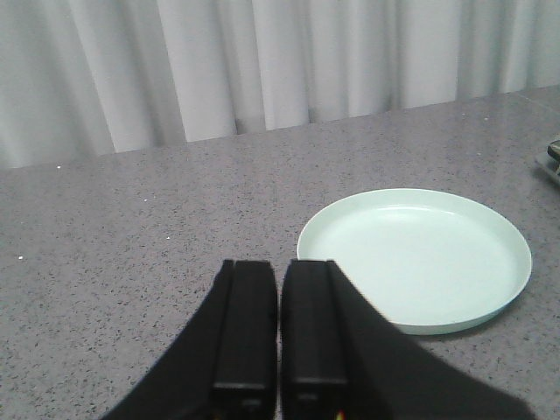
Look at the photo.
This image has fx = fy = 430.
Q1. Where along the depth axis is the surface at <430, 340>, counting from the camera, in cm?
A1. Roughly 29.6 cm from the viewpoint.

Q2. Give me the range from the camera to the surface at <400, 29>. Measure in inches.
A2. 27.1 in from the camera.

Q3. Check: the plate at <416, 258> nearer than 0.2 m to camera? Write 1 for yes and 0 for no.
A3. 0

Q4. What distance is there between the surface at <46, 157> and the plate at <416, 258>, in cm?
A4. It comes to 61.1 cm.

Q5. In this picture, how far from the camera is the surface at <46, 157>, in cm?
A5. Approximately 70.6 cm.

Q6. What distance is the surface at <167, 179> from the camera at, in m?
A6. The surface at <167, 179> sits about 0.577 m away.

